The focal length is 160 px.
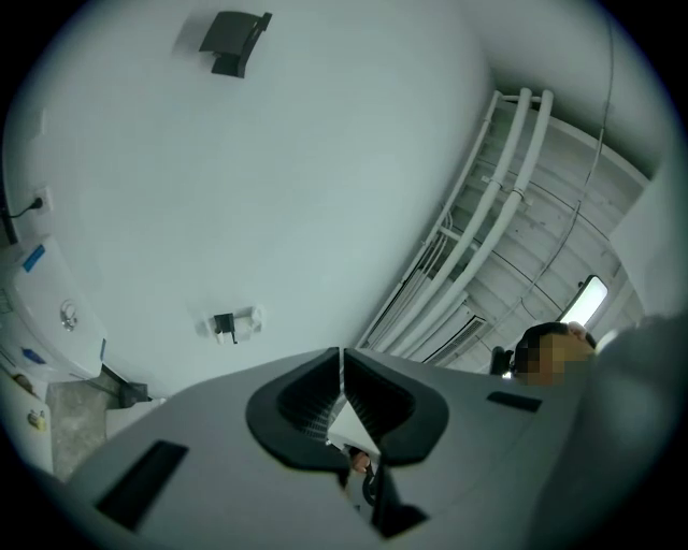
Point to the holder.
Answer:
[234, 42]

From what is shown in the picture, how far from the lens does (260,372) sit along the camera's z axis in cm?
7.1

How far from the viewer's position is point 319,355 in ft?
0.30

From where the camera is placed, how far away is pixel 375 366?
7.8 centimetres

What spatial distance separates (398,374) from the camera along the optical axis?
6.8 cm

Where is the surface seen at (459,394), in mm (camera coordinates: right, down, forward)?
(48, 51, 50)

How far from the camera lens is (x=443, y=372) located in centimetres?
6.7

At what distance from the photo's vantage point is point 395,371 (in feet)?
0.23

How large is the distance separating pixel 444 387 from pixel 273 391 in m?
0.07

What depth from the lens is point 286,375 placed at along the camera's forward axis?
0.07 m

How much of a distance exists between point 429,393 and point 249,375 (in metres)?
0.08

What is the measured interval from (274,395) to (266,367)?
0.03m

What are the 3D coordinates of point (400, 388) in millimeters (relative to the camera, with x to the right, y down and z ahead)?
(25, 51, 60)

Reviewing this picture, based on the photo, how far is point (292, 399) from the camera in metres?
0.06
